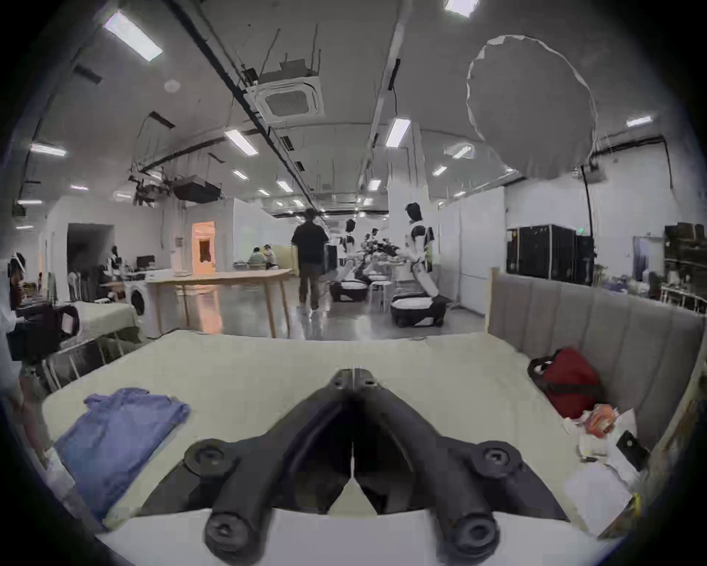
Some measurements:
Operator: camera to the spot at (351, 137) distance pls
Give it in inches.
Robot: around 238.9 in
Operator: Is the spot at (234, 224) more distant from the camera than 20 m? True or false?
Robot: false
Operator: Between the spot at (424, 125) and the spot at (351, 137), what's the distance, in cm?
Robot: around 248.8 cm
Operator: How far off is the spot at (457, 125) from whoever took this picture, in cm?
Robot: around 484.3 cm
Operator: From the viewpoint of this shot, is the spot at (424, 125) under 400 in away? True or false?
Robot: true
